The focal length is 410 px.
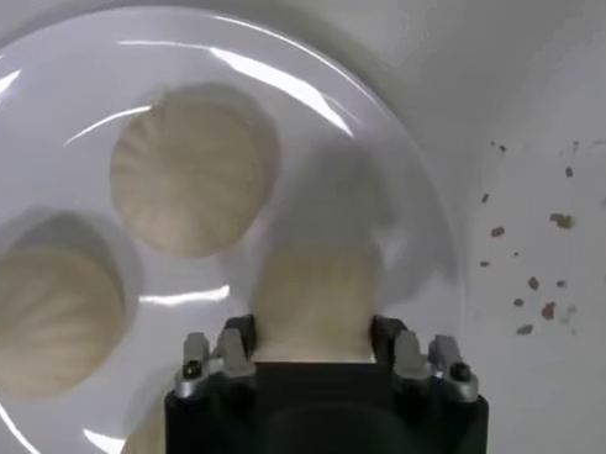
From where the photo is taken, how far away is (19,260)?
7.65 inches

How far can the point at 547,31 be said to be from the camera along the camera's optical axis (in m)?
0.236

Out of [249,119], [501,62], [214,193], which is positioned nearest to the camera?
[214,193]

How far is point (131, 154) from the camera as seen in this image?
7.48 inches

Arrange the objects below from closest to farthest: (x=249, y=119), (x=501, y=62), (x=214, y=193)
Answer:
(x=214, y=193), (x=249, y=119), (x=501, y=62)

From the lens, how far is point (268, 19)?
0.741 ft

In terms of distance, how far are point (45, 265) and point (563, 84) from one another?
11.85 inches

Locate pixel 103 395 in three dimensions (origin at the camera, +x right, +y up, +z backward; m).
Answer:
(-0.119, -0.100, -0.235)

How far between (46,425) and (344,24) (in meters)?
0.291

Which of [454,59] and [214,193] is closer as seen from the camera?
[214,193]

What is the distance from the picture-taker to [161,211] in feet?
0.628

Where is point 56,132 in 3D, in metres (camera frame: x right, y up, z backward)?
(-0.132, 0.050, -0.212)

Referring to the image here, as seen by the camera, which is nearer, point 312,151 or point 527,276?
point 312,151

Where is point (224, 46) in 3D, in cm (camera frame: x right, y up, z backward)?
(-4.0, 9.2, -20.3)

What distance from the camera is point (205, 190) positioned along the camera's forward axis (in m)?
0.191

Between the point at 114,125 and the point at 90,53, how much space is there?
0.119ft

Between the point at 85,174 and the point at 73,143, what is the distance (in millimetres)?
17

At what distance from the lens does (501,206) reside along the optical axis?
243 millimetres

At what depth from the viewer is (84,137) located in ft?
0.705

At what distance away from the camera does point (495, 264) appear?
24.6 cm

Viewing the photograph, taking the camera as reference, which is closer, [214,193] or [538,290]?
[214,193]

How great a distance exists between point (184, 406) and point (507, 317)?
201 millimetres

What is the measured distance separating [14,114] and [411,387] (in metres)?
0.230
